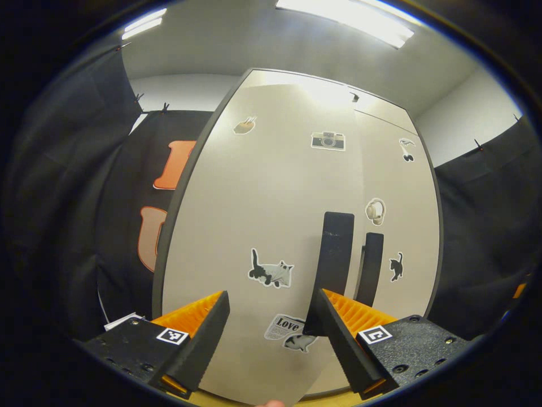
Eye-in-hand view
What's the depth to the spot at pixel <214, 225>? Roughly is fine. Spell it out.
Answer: Twenty-four centimetres
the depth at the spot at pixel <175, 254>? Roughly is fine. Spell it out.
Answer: Twenty-two centimetres
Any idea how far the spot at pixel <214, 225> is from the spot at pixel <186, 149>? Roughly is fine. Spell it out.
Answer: Seventy-one centimetres
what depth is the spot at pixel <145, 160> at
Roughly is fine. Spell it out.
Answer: Seventy-three centimetres
